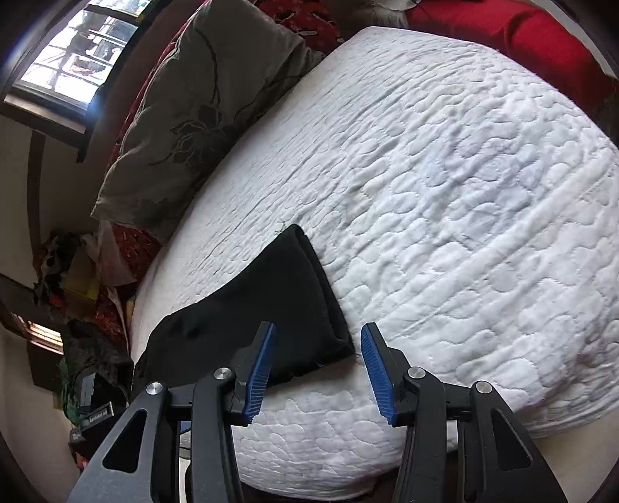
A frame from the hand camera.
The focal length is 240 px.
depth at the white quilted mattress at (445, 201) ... 4.9 inches
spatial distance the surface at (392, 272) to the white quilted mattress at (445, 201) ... 2.2 inches
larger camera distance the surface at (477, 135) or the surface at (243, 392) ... The surface at (477, 135)
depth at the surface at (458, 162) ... 4.8 inches
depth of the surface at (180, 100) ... 12.3 inches
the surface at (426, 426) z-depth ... 2.0 inches
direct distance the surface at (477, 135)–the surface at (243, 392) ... 7.6 inches
